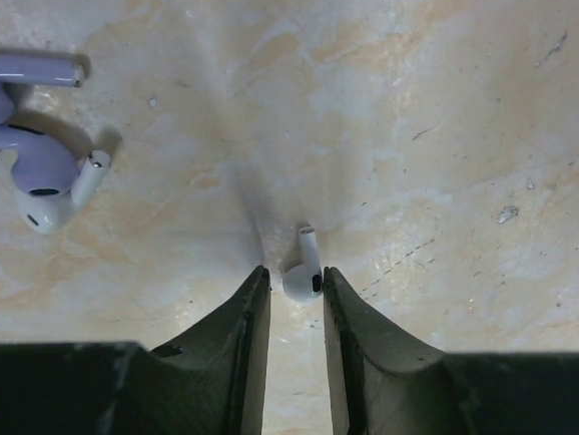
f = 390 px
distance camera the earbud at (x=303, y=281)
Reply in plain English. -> The range from the camera to the earbud at (x=303, y=281) is 14.8 cm.
